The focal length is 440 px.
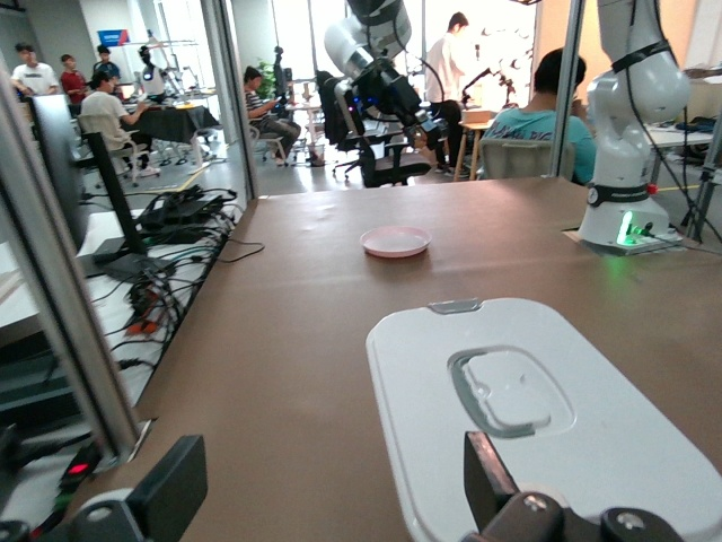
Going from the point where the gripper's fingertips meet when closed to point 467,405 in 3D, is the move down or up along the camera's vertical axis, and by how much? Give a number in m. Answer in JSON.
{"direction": "down", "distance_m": 0.055}

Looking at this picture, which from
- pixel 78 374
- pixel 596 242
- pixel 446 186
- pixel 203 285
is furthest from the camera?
pixel 446 186

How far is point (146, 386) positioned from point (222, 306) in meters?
0.26

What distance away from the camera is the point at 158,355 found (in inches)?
29.20

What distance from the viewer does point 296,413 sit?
2.012 feet

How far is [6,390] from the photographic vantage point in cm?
61.3

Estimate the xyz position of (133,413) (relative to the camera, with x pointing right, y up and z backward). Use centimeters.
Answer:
(-29.0, -17.3, -54.5)

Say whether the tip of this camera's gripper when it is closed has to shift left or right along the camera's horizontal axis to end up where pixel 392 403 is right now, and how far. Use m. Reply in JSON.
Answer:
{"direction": "right", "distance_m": 0.036}

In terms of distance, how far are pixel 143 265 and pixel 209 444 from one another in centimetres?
64.1

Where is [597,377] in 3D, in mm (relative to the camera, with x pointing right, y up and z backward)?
(221, -97, -412)

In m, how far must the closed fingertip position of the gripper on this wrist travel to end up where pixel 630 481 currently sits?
0.26

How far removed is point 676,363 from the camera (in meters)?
0.66

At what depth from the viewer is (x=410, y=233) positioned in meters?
1.20

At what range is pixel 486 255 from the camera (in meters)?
1.07

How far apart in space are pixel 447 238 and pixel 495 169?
1112 millimetres

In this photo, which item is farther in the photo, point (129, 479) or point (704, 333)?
point (704, 333)

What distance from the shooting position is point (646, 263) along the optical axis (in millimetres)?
975

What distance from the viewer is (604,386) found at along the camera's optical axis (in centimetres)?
40.0

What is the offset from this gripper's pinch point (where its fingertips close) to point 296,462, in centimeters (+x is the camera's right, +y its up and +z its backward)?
(-7.5, -16.9, -37.7)

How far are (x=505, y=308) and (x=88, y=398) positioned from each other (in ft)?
1.63

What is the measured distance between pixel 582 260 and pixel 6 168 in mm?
1035

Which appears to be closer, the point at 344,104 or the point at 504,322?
the point at 504,322

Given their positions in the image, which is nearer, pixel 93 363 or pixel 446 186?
pixel 93 363

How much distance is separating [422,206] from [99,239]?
1008 millimetres

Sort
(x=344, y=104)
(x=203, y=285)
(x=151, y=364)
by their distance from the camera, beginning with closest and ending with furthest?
(x=151, y=364) < (x=344, y=104) < (x=203, y=285)

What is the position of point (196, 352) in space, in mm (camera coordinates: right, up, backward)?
(-294, -135, -763)

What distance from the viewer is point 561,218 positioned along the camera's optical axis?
4.190 feet
